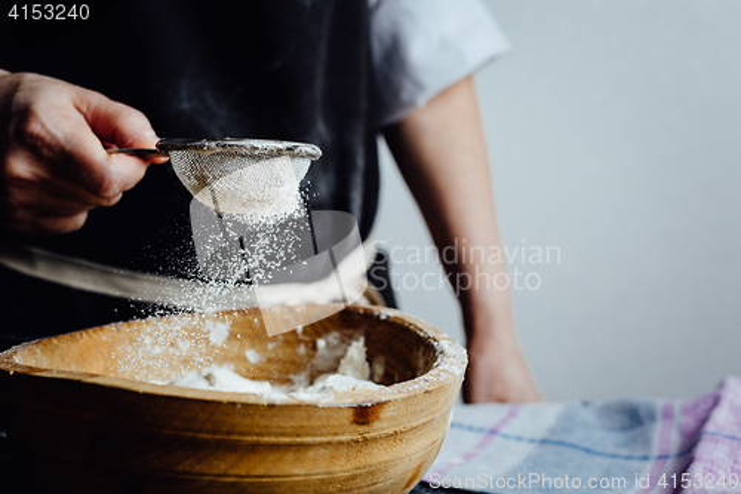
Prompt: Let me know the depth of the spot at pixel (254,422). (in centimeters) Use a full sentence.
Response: From where the picture was taken, the spot at pixel (254,422) is about 28.3 cm away.

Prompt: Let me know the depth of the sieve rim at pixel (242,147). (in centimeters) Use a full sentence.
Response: From where the picture was taken, the sieve rim at pixel (242,147) is about 36.5 cm away.

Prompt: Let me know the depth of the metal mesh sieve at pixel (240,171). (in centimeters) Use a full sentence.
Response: From where the picture was taken, the metal mesh sieve at pixel (240,171) is about 38.5 cm away.

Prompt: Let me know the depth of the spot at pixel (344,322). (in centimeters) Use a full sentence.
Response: From where the picture was taken, the spot at pixel (344,322) is about 42.3 cm away.

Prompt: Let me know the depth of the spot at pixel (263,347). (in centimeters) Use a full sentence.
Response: From where the picture was taken, the spot at pixel (263,347) is about 41.9 cm away.

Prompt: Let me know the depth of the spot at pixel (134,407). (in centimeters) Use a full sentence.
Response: From where the picture was taken, the spot at pixel (134,407) is about 28.1 cm away.

